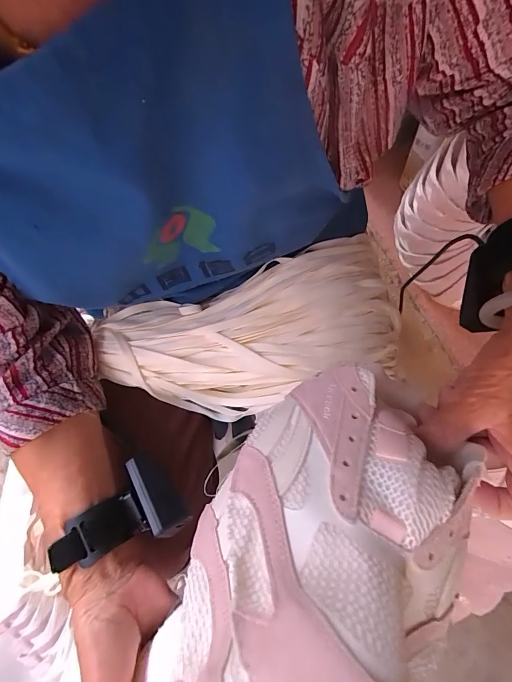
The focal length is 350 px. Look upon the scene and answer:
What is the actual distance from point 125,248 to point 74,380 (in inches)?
5.26

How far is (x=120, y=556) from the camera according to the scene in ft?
0.891

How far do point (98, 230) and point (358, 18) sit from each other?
181 millimetres

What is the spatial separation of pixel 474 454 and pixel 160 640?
251 millimetres

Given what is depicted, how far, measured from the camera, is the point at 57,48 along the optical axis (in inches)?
4.99

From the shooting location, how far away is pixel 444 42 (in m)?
0.203

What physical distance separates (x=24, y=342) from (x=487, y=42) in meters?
0.377

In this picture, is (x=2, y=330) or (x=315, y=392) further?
(x=2, y=330)

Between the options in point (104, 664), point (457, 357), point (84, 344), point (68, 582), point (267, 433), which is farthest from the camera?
point (457, 357)

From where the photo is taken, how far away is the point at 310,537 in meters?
0.161

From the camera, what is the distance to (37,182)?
179 millimetres

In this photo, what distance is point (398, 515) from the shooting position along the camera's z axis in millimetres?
170

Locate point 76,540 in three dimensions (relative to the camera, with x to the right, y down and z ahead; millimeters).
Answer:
(-132, 146, 260)

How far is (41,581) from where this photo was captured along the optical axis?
2.096 feet

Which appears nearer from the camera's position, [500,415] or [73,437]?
[500,415]

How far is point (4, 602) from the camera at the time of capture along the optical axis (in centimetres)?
77.4

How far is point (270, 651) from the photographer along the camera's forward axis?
0.125 metres

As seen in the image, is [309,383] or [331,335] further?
[331,335]

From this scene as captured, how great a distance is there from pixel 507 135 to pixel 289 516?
11.20 inches

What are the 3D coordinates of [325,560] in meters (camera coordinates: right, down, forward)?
(0.030, 0.095, 0.154)

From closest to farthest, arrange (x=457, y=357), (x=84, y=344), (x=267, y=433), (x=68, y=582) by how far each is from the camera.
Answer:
(x=267, y=433)
(x=68, y=582)
(x=84, y=344)
(x=457, y=357)

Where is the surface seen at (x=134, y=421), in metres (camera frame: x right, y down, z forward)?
(-0.119, 0.079, 0.345)

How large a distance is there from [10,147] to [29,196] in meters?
0.030
